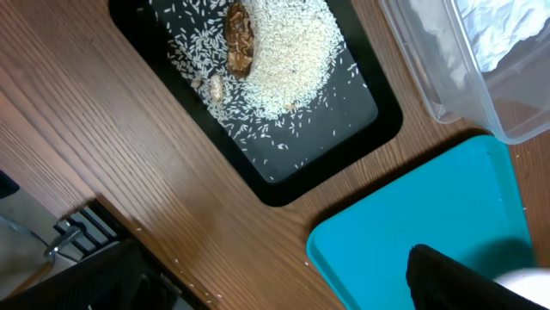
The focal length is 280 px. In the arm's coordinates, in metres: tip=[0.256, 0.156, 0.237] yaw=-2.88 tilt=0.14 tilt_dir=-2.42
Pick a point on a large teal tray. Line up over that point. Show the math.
Large teal tray: pixel (449, 207)
Going straight down, the gripper lands at: (248, 104)
Error right in the image: about 0.291 m
Error up in the image: about -0.159 m
Image right, in the arm's axes = (cos(yaw), sin(yaw)) = (cos(-2.88), sin(-2.88)) = (-0.966, -0.259)
Image up, in the arm's axes = (-sin(yaw), cos(yaw)) = (0.259, -0.966)
Move = error right * image right + error up * image up = 0.291 * (-0.966, -0.259) + (-0.159) * (0.259, -0.966) = (-0.322, 0.078) m
Target = tip + move = (0.256, 0.156) + (-0.322, 0.078) = (-0.066, 0.234) m
Distance to move = sqrt((-0.322)^2 + 0.078^2) = 0.331 m
Lined up to begin with (within 0.02 m)? 0.331 >= 0.02, so no
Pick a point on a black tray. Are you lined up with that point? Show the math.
Black tray: pixel (369, 111)
Going straight down, the gripper lands at: (248, 104)
Error right in the image: about 0.145 m
Error up in the image: about -0.011 m
Image right, in the arm's axes = (cos(yaw), sin(yaw)) = (cos(-2.88), sin(-2.88)) = (-0.966, -0.259)
Image up, in the arm's axes = (-sin(yaw), cos(yaw)) = (0.259, -0.966)
Move = error right * image right + error up * image up = 0.145 * (-0.966, -0.259) + (-0.011) * (0.259, -0.966) = (-0.143, -0.027) m
Target = tip + move = (0.256, 0.156) + (-0.143, -0.027) = (0.113, 0.129) m
Distance to move = sqrt((-0.143)^2 + (-0.027)^2) = 0.146 m
Lined up (within 0.02 m)? 0.146 >= 0.02, so no
